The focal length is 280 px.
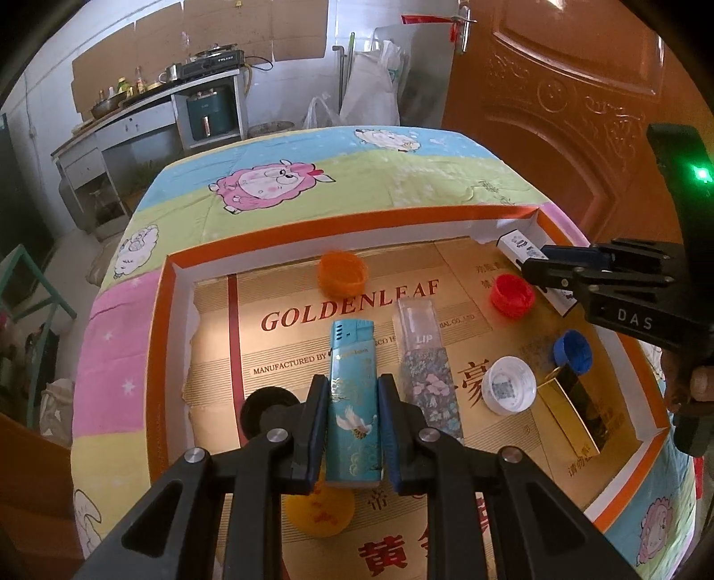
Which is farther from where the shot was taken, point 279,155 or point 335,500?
point 279,155

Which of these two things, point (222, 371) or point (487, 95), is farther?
point (487, 95)

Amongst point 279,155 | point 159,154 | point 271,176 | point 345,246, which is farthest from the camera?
point 159,154

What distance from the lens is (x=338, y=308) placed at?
161 millimetres

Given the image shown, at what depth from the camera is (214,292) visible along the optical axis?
163 mm

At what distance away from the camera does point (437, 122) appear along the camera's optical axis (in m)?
1.082

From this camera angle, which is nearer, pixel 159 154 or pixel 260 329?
pixel 260 329

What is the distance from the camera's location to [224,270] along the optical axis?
0.164 m

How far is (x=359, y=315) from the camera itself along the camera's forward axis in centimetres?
15.7

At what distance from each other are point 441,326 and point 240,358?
0.114 metres

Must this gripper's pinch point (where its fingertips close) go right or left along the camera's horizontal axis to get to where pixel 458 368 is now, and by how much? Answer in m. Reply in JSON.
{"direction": "right", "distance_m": 0.056}

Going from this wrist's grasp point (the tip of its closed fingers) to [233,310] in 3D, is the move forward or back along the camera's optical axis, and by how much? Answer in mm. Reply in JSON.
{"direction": "forward", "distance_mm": 26}

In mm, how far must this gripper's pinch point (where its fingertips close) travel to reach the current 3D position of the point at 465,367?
61

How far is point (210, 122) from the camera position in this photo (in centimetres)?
104.3

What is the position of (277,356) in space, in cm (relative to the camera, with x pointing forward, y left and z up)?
(14.1, 4.1, -2.4)

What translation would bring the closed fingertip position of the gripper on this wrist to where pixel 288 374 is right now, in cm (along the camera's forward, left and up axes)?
(0.5, 3.3, 0.3)

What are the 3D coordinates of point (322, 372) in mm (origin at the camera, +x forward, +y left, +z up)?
(136, 16, -31)

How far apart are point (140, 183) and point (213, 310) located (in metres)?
1.730

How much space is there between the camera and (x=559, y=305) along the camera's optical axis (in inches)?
6.05

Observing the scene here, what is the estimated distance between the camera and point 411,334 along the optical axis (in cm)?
12.5

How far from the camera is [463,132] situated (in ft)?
2.255

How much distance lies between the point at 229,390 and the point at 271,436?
0.208 ft

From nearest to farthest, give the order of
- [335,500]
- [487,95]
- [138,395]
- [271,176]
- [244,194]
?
[335,500], [138,395], [244,194], [271,176], [487,95]

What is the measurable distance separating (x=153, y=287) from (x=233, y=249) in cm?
8.1

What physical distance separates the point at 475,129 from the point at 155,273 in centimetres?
87.4

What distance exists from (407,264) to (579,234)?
0.860ft

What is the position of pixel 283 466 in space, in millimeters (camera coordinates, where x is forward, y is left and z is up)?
(71, 21, -46)
